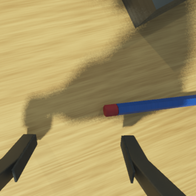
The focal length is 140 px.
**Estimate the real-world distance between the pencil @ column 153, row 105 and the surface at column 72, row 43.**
9.2 centimeters

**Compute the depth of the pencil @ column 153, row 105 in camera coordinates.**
12.9 centimeters

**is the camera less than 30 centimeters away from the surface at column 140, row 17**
Yes

